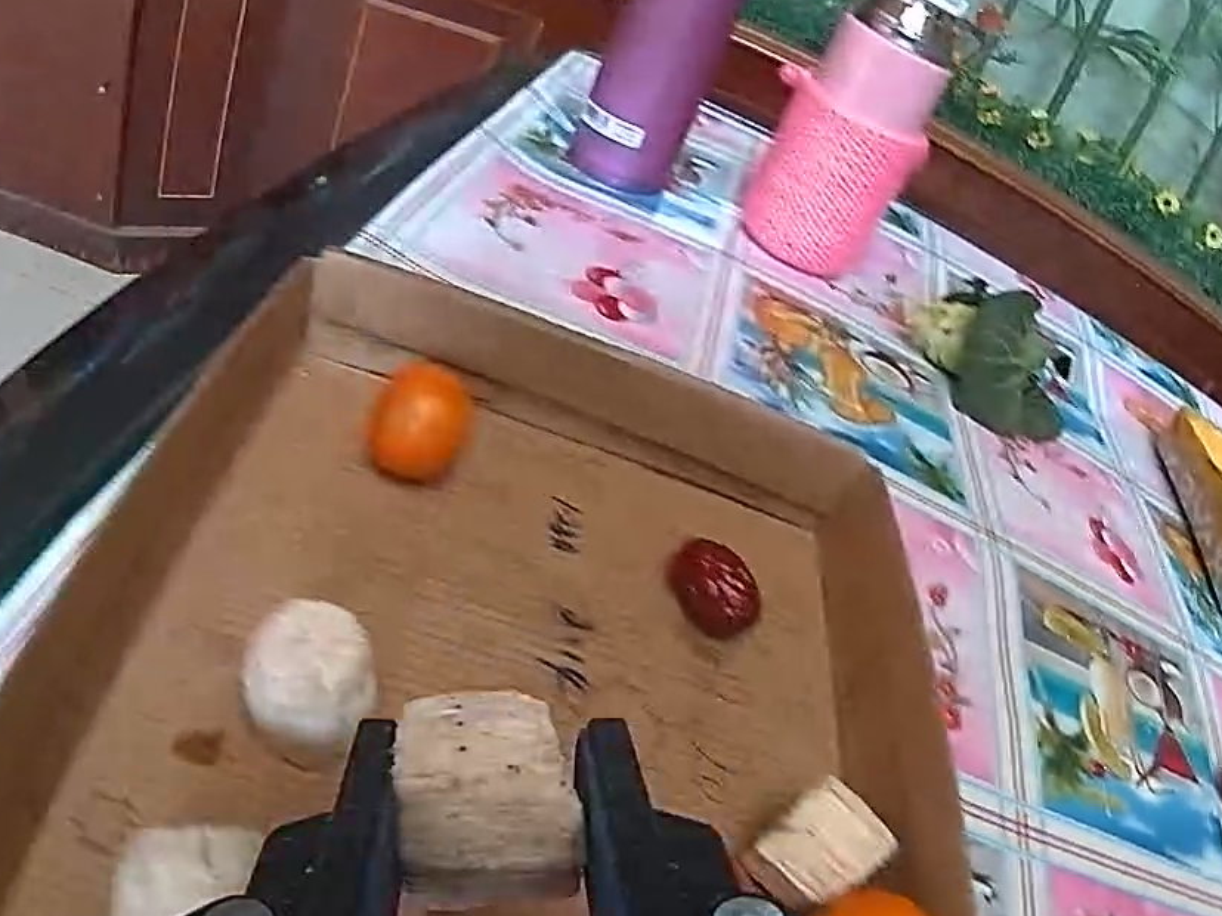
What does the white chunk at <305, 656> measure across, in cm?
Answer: 2.8 cm
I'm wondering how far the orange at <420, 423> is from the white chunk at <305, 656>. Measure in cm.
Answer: 9.2 cm
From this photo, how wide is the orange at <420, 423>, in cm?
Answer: 2.7 cm
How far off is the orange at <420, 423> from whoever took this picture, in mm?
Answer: 253 mm
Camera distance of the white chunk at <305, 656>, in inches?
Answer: 7.1 in
